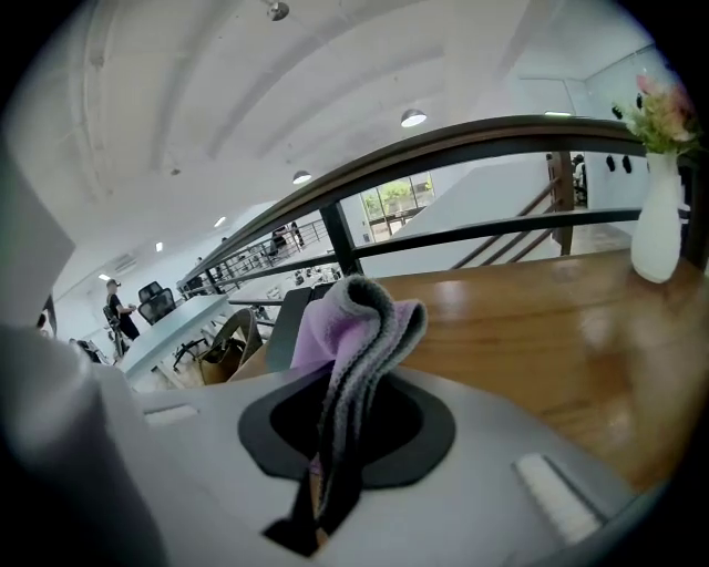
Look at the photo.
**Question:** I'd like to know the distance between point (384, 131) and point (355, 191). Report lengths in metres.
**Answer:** About 5.67 meters.

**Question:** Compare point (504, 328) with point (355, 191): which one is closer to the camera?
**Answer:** Point (504, 328).

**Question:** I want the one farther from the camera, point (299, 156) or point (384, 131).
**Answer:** Point (299, 156).

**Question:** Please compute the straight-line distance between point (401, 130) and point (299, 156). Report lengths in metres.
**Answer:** About 3.35 meters.

